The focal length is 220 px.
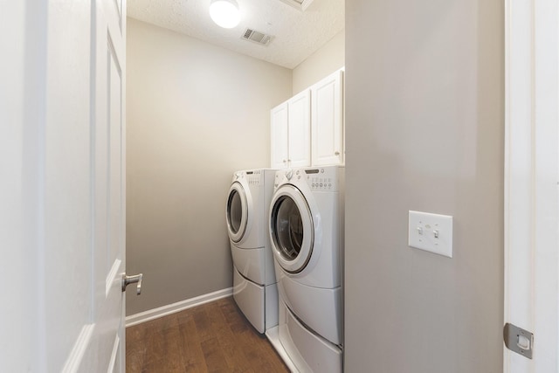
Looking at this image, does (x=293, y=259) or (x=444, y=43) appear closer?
(x=444, y=43)

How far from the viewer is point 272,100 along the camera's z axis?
2584 mm

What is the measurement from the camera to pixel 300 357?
138 cm

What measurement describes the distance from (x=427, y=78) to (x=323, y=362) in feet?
4.65

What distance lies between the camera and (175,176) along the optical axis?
2072 mm

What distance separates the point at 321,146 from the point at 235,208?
104cm

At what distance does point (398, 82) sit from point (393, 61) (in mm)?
83

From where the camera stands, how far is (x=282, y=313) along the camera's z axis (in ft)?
5.31

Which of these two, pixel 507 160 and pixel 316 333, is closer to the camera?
pixel 507 160

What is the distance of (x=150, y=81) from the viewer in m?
1.94

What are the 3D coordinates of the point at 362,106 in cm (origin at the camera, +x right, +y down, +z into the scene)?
(34, -33, 90)

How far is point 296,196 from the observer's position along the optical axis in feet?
4.28

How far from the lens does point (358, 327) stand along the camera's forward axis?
938 mm

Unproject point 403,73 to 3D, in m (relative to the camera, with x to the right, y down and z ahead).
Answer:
(0.43, -0.39, 0.75)

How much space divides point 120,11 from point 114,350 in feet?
3.59

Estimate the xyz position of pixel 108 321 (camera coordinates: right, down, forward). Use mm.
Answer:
(-440, 349, 556)

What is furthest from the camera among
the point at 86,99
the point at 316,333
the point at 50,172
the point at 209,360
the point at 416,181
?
the point at 209,360

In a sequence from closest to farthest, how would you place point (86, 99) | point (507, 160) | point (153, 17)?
point (86, 99), point (507, 160), point (153, 17)

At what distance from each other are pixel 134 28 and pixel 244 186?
1669mm

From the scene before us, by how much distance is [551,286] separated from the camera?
17.6 inches

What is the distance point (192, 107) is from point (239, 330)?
6.81ft

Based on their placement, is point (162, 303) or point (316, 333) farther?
point (162, 303)

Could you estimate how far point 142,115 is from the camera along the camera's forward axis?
1.92m
